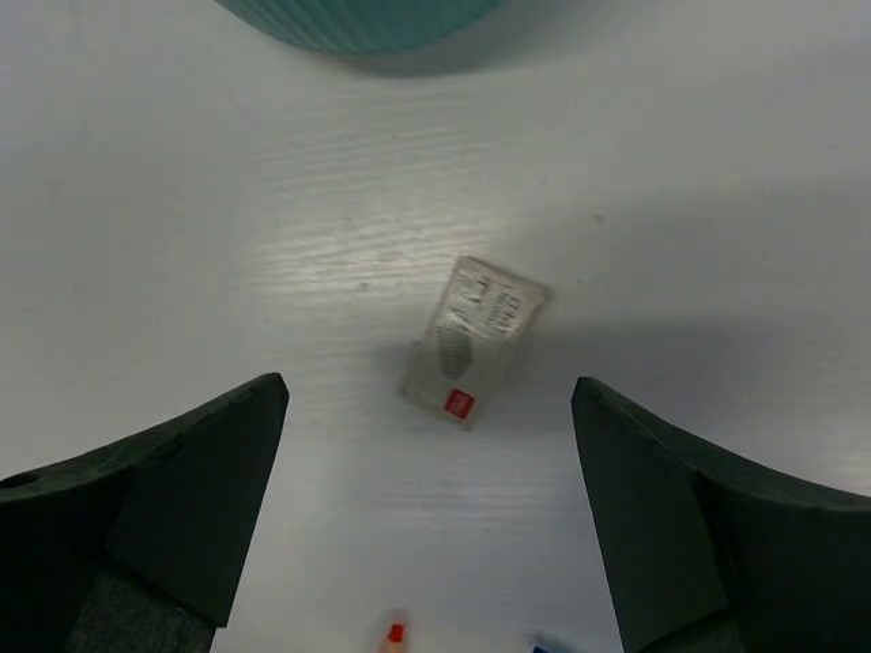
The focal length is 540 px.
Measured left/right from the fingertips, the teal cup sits 0.025 m left.
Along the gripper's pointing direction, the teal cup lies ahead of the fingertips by 0.071 m.
